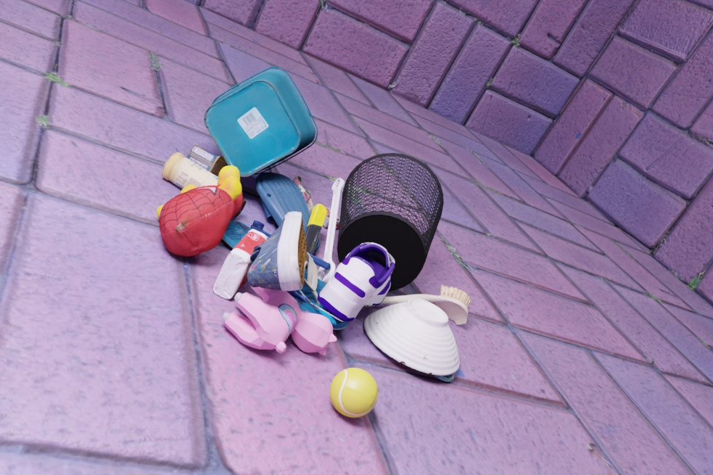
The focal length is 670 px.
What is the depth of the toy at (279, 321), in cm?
95.7
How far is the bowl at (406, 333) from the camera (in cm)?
112.8
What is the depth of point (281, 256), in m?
0.955
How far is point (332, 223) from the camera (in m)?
1.258
